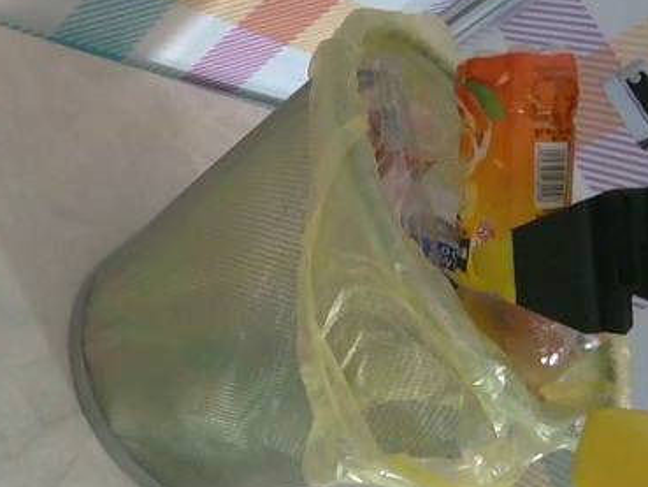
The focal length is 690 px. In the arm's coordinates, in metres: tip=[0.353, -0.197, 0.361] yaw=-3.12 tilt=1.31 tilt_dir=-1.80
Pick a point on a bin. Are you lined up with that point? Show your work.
Bin: at (199, 361)
Spot straight below the gripper: below the picture
Offset right in the picture ≈ 0.174 m
Offset up in the picture ≈ 0.165 m
Picture right, in the arm's axes = (cos(yaw), sin(yaw)) = (cos(-3.12), sin(-3.12)) = (-1.000, -0.022)
Picture up, in the arm's axes = (-sin(yaw), cos(yaw)) = (0.022, -1.000)
Move = offset right × picture right + offset up × picture up = 0.174 × (-1.000, -0.022) + 0.165 × (0.022, -1.000) = (-0.170, -0.169) m
Target = tip + move = (0.353, -0.197) + (-0.170, -0.169) = (0.183, -0.366) m
Length of the move = √((-0.170)² + (-0.169)²) = 0.240 m
Lined up (within 0.02 m)? 0.240 ≥ 0.02, so no
